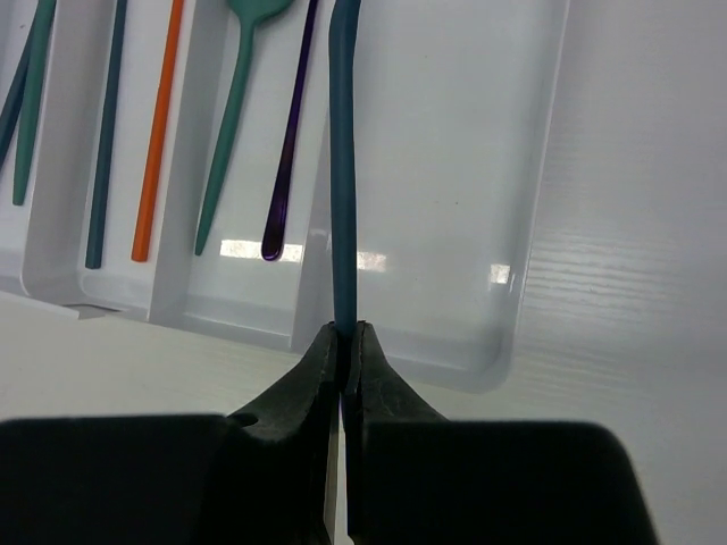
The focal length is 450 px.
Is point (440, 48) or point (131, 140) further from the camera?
point (131, 140)

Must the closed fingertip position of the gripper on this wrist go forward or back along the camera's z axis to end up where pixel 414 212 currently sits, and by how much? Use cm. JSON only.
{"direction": "forward", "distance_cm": 8.7}

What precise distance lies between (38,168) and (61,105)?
42mm

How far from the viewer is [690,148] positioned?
0.695 feet

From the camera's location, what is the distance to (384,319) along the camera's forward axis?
0.237 metres

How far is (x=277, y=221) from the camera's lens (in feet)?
0.821

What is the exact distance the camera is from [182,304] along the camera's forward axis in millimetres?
259

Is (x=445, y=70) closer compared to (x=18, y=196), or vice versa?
(x=445, y=70)

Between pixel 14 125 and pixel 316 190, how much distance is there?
216 mm

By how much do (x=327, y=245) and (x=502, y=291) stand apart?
9.5 cm

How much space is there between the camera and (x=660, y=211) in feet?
0.702

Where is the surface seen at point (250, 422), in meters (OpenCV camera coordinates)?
(-0.018, 0.023, 0.071)

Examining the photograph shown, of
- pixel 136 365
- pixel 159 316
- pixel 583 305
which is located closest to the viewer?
pixel 583 305

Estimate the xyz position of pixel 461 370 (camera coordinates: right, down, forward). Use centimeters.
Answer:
(4.9, 4.9, 23.0)

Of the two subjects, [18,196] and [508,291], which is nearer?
[508,291]

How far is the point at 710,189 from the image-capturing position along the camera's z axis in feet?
0.688

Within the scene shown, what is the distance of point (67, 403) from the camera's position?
281 mm

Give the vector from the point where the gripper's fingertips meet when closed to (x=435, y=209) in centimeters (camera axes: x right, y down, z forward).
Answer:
(4.2, -5.4, 8.6)

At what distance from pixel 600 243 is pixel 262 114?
193 millimetres

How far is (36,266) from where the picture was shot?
0.863ft

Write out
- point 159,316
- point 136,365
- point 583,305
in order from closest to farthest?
point 583,305 < point 159,316 < point 136,365

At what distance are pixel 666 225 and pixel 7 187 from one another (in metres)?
0.391

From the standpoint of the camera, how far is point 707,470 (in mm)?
208

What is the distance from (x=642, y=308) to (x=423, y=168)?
0.128 meters

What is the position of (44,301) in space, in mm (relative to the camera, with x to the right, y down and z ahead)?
(-187, 15, 259)

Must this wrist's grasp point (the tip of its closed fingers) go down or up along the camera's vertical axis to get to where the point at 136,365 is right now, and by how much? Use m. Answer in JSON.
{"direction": "down", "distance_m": 0.035}

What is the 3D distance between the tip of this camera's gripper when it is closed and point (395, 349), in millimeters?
91
